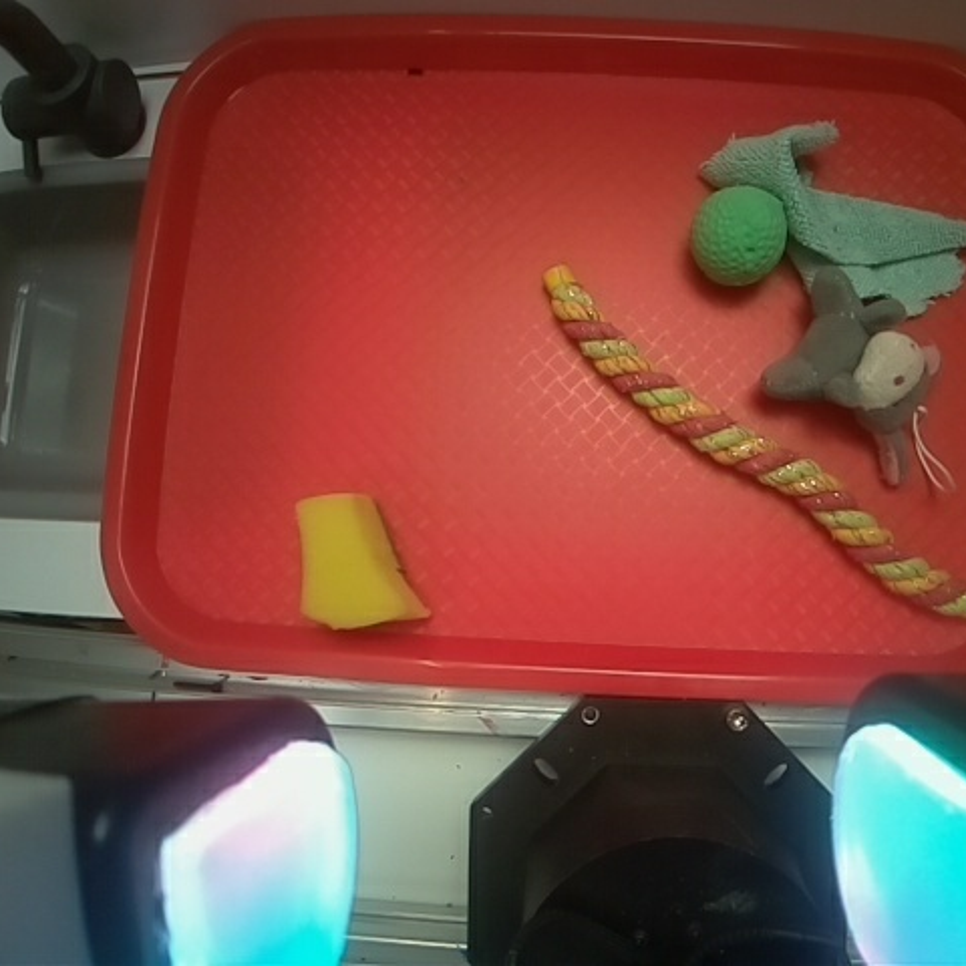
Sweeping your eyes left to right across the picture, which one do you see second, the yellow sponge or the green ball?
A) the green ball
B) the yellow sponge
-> A) the green ball
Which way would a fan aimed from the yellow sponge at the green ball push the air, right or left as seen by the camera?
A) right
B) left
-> A) right
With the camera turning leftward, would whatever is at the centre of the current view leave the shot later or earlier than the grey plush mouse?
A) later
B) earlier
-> A) later
